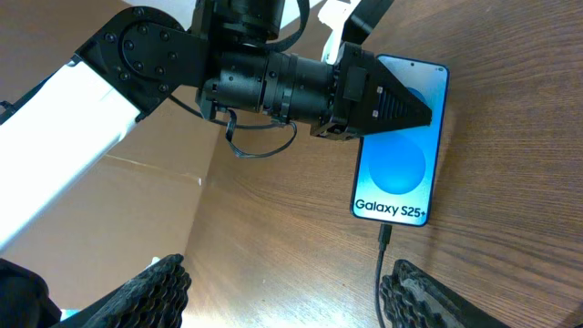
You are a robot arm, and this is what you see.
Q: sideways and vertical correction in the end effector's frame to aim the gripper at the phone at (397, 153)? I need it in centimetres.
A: 10.1 cm right and 3.6 cm down
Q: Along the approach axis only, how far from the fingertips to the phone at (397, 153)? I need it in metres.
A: 0.185 m
